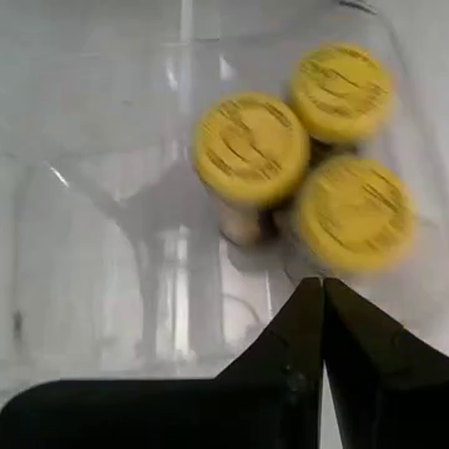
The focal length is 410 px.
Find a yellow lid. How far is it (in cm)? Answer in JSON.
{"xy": [342, 86], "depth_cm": 18.6}
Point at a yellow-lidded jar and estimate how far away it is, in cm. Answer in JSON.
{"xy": [356, 212], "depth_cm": 16.8}
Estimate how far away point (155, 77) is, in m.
0.30
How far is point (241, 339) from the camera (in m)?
0.25
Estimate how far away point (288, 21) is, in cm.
32.7
